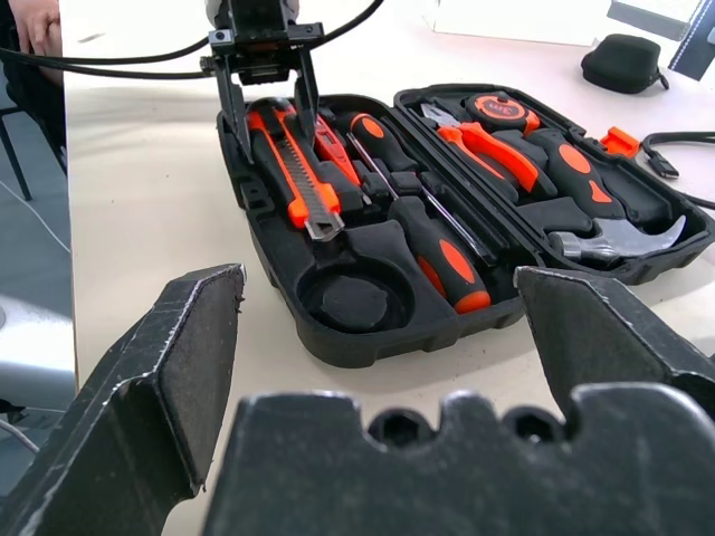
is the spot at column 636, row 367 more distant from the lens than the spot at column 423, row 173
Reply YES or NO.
NO
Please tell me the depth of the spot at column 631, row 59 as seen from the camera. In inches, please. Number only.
20.9
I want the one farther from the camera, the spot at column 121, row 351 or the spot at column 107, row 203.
spot at column 107, row 203
